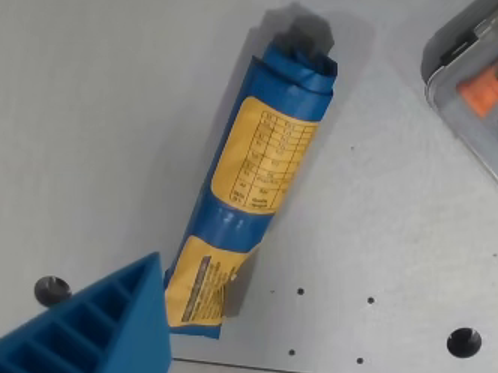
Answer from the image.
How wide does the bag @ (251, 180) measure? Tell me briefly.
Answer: A grasp on the bag @ (251, 180) requires a jaw opening of about 3.5 centimetres.
